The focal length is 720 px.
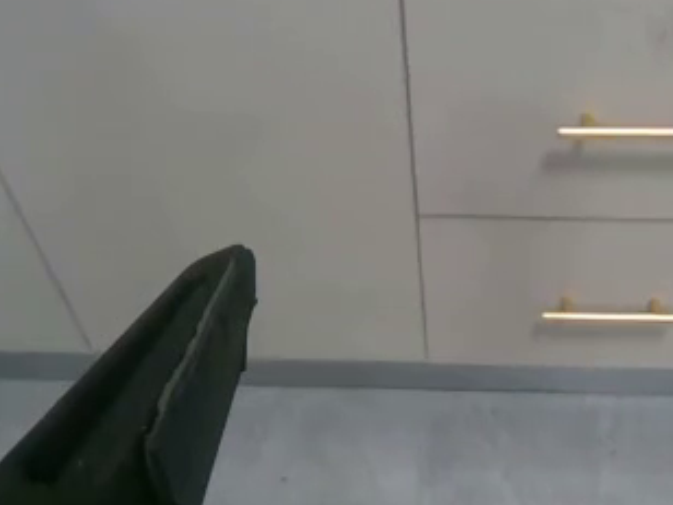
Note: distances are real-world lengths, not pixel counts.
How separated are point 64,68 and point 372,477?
51.2cm

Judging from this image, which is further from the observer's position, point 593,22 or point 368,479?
point 368,479

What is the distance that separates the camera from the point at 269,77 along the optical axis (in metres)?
0.631

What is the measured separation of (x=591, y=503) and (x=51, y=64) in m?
0.682

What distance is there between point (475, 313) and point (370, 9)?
33.3 centimetres

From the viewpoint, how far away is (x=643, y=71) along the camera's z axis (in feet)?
1.818

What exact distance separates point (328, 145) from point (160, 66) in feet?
0.494

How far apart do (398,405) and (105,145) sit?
1.456 feet

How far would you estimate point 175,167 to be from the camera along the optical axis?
711 millimetres

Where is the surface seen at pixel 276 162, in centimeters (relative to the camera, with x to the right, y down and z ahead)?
(-5.0, -8.1, 68.5)

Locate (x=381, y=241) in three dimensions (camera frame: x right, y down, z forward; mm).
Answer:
(48, -10, 719)

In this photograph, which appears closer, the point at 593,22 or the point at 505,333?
the point at 593,22

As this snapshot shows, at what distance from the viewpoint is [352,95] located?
2.057ft

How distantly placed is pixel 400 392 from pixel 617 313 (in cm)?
31.1

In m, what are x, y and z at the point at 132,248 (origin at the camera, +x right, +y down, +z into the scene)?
(-0.200, -0.003, 0.787)

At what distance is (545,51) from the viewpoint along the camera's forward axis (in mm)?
563

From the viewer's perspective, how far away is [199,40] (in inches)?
24.59

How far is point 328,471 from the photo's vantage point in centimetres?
83.7

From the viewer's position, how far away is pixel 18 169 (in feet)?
2.447

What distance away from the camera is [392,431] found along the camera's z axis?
0.867m
